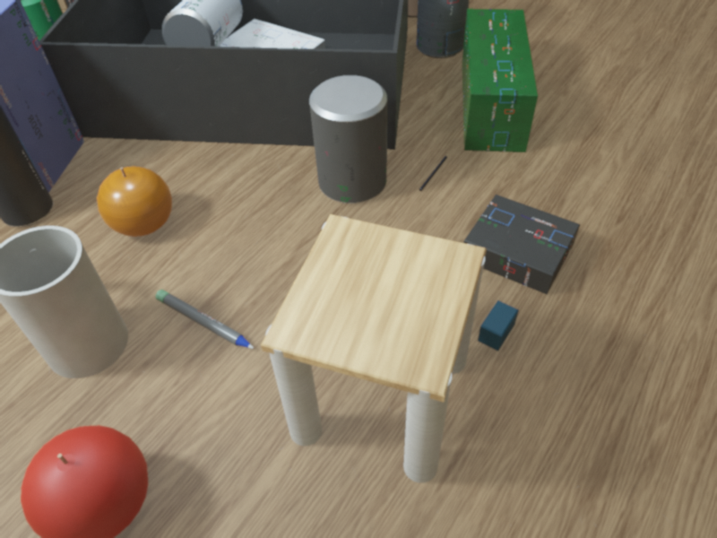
In this photo, of the mug at pixel x=63, y=307 and the pen at pixel x=202, y=318, the one closer to the camera is the mug.
The distance between the camera and the box at pixel x=522, y=242 comes out to 56.2 cm.
The distance between the lens and the can at pixel x=349, y=138 is 57.7 cm.
The point at x=4, y=284 has a depth from the camera of 46.9 cm.
A string stretched from the box at pixel x=522, y=242 to the pen at pixel x=202, y=318 would measure 29.6 cm.
